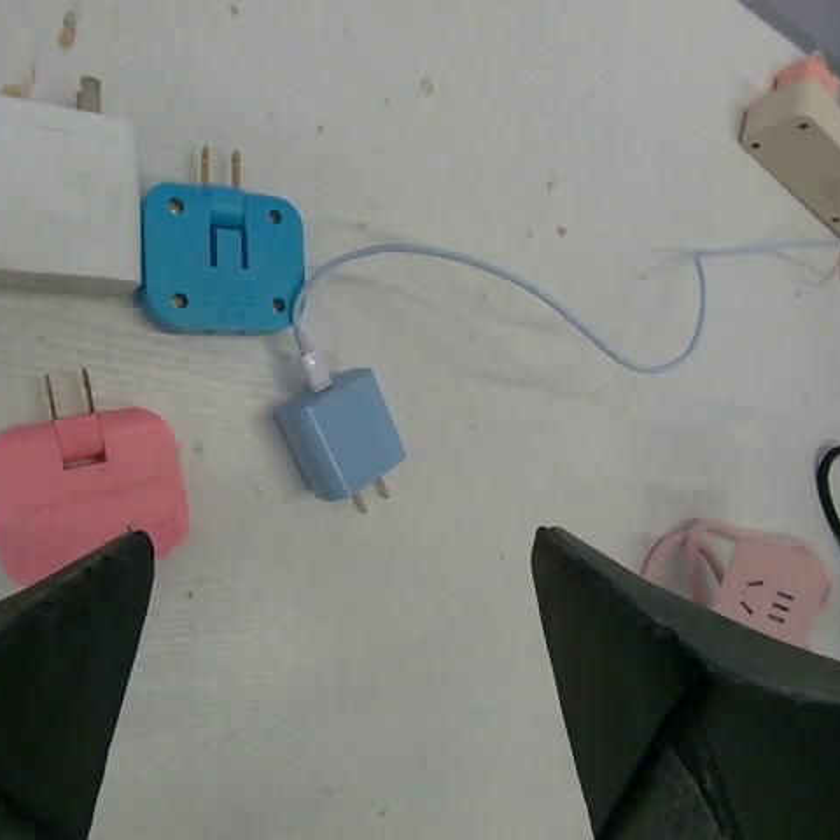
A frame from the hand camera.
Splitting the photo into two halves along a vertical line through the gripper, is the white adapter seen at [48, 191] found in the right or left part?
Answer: Left
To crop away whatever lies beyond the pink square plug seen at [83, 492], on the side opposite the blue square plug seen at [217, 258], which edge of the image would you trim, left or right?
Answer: Left
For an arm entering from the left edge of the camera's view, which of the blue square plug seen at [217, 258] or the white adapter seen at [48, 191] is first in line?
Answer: The white adapter
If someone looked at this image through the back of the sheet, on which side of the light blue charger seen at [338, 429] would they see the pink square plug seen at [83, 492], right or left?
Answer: Right
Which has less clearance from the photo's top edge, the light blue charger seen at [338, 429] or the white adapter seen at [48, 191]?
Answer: The white adapter
